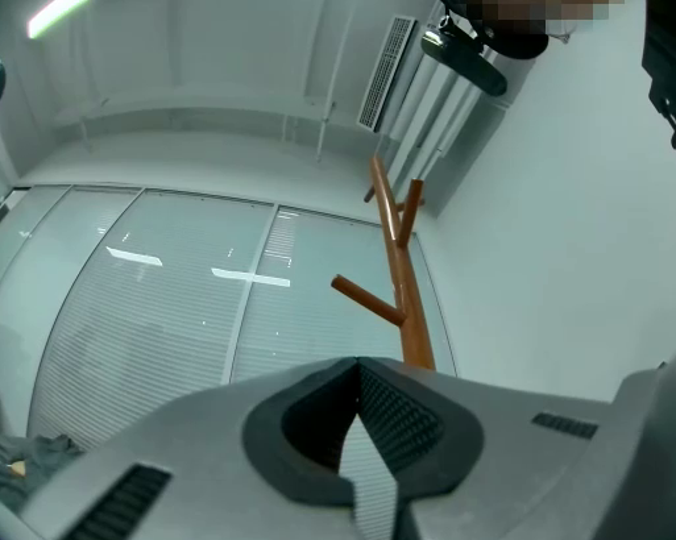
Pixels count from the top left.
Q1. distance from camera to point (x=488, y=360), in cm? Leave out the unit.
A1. 87.9

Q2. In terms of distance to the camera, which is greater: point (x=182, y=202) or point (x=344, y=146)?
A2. point (x=344, y=146)

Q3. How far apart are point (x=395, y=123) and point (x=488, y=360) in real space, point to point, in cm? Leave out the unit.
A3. 166.6

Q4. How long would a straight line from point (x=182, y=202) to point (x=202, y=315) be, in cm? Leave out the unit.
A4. 79.0

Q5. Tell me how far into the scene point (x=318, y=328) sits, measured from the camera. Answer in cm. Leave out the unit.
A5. 85.5

